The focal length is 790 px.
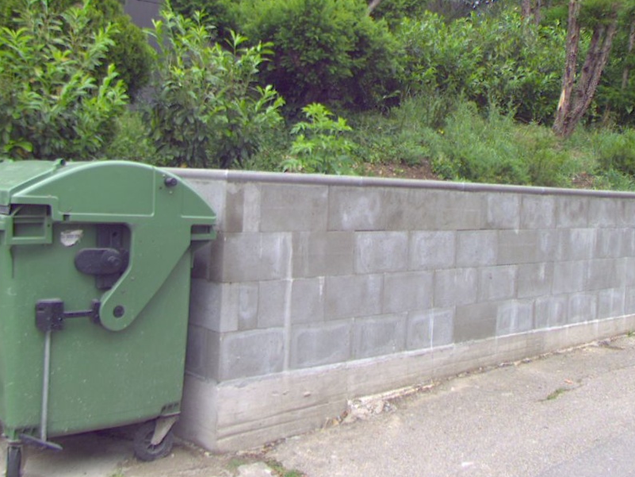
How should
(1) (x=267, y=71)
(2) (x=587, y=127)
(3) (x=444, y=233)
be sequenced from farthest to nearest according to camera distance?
(2) (x=587, y=127) → (1) (x=267, y=71) → (3) (x=444, y=233)

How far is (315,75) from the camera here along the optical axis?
7126 millimetres

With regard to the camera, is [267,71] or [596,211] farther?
[267,71]

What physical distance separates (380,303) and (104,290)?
6.27 ft

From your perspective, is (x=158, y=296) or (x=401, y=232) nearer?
(x=158, y=296)

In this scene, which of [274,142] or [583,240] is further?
[274,142]

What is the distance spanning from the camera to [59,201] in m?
3.31

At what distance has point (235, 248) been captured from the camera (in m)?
4.06

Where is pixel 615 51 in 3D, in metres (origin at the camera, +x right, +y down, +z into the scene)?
(5.03, -3.05, 13.41)

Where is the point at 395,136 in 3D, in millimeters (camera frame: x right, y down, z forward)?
(809, -1021, 8152)

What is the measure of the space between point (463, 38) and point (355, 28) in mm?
4355

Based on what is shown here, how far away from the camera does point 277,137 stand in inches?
279

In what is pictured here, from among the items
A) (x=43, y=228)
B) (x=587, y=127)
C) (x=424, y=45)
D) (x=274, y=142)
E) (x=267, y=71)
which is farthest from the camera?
(x=587, y=127)

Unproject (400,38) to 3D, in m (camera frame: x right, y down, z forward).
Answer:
(0.94, -2.19, 8.92)

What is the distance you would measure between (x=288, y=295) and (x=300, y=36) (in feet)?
10.6

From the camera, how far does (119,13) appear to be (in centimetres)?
561

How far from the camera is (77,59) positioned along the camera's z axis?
520 cm

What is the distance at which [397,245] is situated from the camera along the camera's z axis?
4946 mm

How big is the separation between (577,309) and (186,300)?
371cm

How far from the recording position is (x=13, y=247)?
330 cm

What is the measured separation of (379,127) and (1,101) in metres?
4.67

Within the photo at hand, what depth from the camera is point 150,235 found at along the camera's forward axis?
3.59 m

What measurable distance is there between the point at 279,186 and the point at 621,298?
4.07 m
